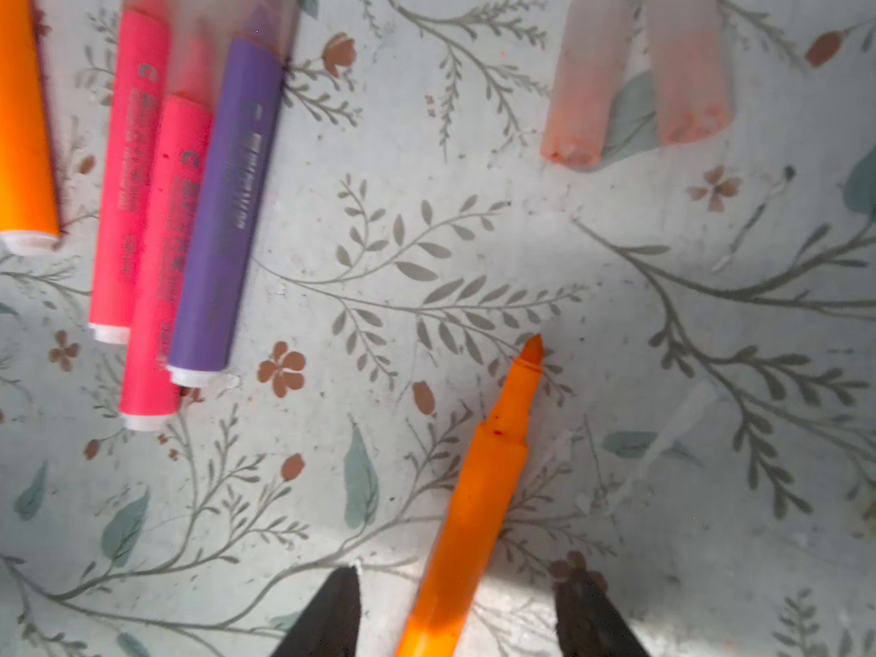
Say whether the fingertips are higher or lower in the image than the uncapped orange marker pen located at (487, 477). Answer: In the image, the fingertips appear lower than the uncapped orange marker pen located at (487, 477).
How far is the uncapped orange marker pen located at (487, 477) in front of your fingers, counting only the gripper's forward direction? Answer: Close to 0.023 m.
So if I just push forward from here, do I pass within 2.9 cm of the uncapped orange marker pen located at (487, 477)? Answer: yes
